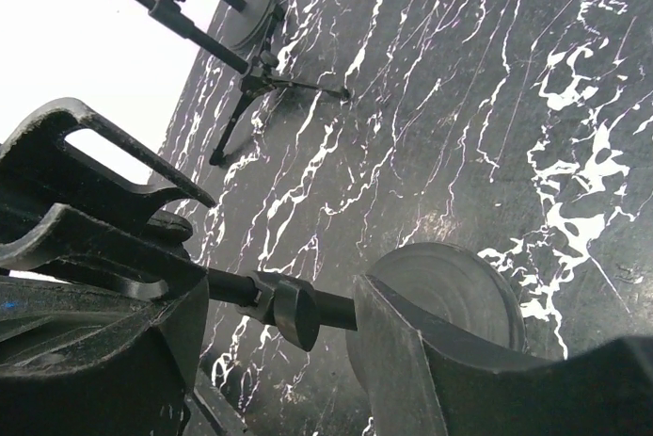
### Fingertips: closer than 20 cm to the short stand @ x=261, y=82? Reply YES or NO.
NO

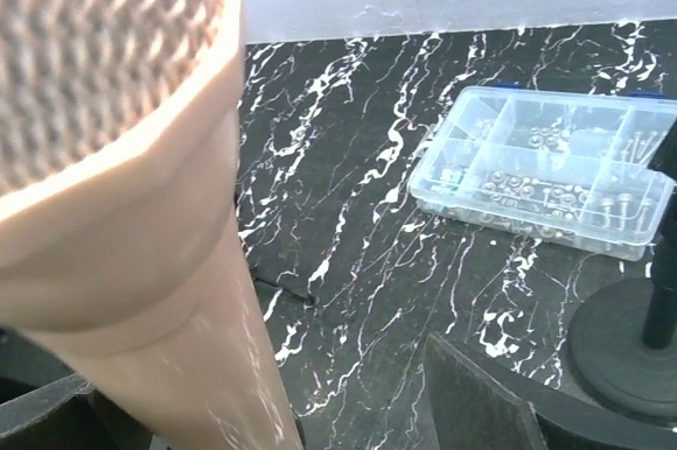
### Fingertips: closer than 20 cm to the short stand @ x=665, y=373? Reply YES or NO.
NO

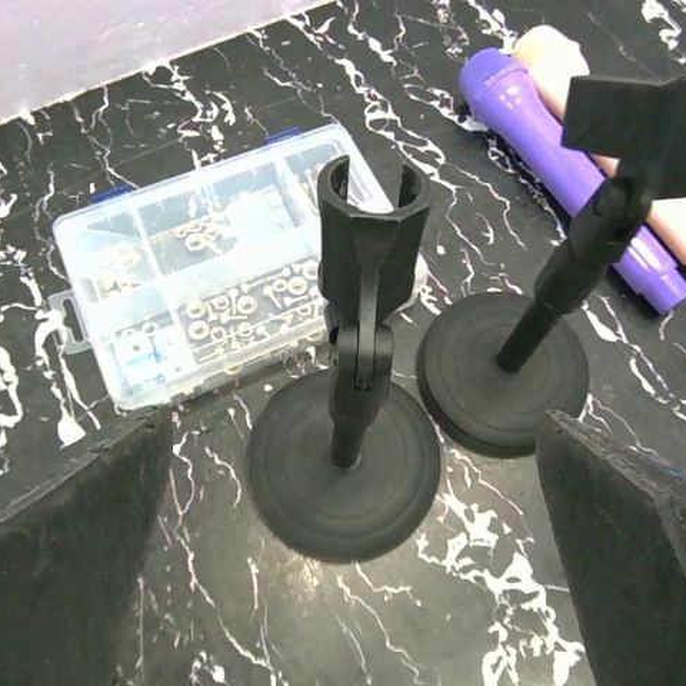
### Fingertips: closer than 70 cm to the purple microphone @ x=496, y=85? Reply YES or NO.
YES

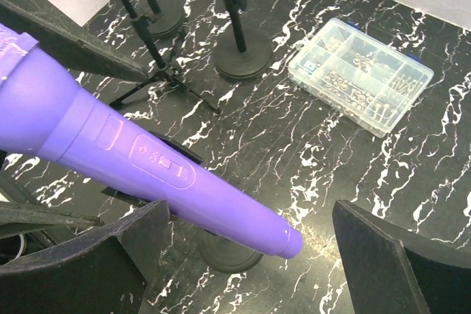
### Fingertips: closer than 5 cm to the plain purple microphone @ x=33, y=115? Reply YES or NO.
NO

